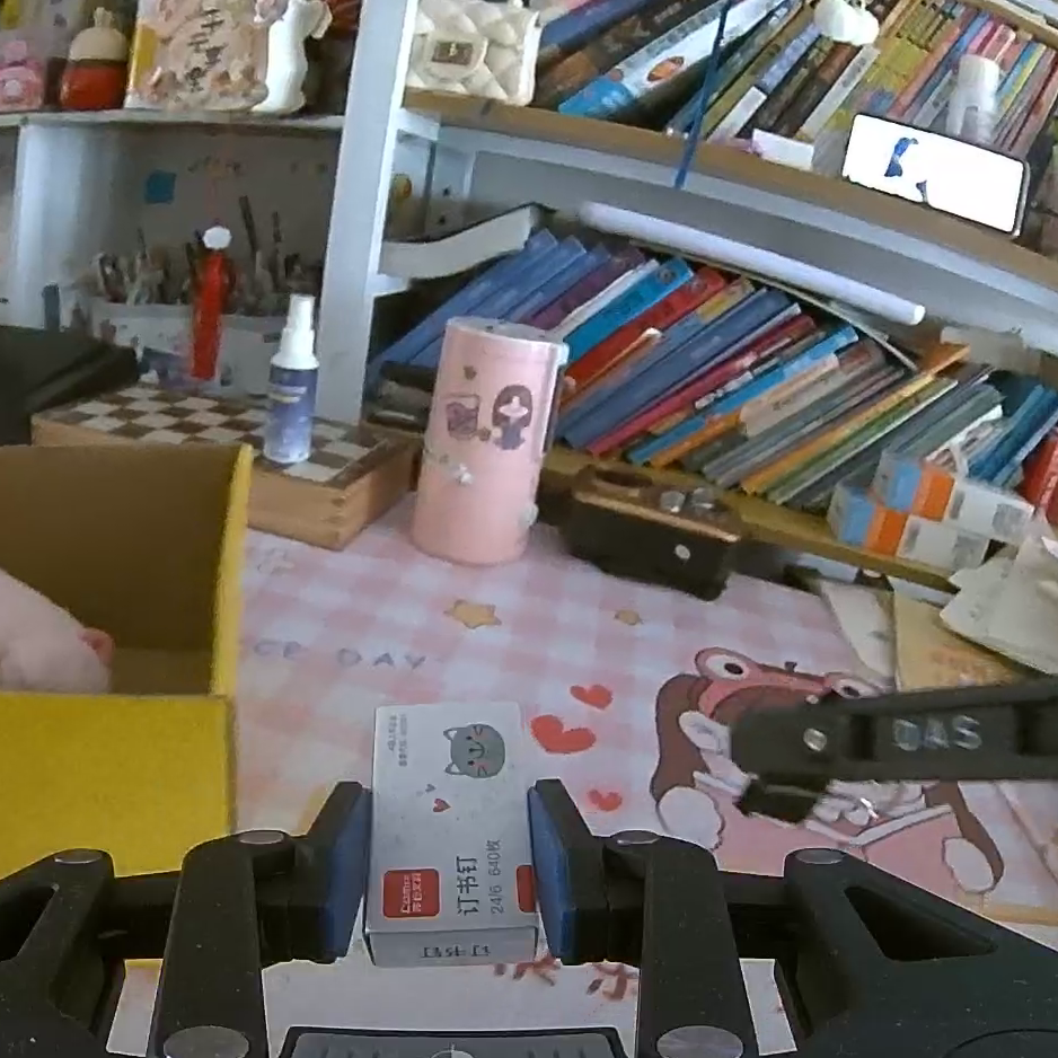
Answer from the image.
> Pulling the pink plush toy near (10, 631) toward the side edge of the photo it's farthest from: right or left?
right
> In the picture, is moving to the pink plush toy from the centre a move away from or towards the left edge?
towards
